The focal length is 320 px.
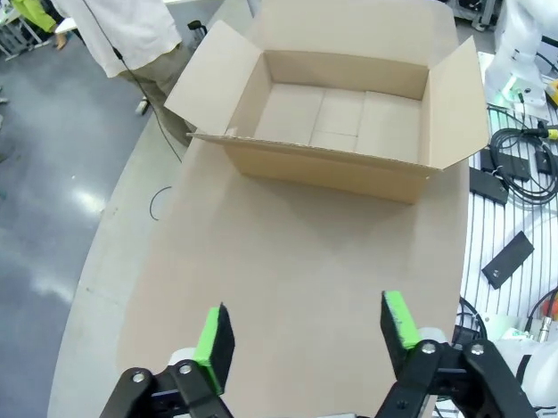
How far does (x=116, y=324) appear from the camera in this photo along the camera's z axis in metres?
1.489

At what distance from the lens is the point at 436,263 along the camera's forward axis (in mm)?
510

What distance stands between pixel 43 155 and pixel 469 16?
3.657 m

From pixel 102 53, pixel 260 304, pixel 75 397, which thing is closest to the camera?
pixel 260 304

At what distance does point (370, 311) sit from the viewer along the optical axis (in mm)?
502

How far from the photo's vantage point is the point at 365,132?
0.632m

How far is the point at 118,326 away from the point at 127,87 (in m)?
1.815

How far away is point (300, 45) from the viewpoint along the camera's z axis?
1.979 ft

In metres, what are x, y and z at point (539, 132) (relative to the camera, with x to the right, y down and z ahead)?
(0.720, -0.214, 0.664)

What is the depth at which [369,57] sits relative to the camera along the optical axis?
1.879 ft

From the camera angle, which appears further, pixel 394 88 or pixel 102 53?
pixel 102 53

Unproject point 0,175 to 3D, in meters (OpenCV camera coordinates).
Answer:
(-2.704, -0.343, 2.281)

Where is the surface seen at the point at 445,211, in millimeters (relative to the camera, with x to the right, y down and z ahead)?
(306, 4, 540)

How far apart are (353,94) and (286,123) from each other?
0.541 feet

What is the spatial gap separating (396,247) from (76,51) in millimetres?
3844

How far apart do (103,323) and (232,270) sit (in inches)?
54.23

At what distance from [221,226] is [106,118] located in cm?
210.0

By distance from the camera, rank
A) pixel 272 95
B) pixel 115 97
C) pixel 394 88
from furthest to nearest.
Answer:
pixel 115 97 > pixel 272 95 > pixel 394 88

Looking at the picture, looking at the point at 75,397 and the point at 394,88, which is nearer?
the point at 394,88

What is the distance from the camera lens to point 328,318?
51.0 cm

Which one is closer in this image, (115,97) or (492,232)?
(492,232)

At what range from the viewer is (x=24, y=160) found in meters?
2.248

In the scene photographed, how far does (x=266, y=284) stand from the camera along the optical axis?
552 millimetres
